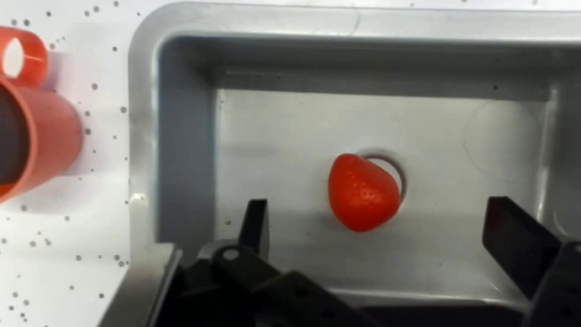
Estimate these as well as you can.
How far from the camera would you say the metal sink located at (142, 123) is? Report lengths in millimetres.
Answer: 202 millimetres
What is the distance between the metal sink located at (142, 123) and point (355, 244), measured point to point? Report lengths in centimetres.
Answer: 15.0 centimetres
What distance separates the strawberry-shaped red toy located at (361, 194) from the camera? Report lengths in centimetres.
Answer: 22.0 centimetres
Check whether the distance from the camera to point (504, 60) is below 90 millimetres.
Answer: no
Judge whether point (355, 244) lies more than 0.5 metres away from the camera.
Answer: no
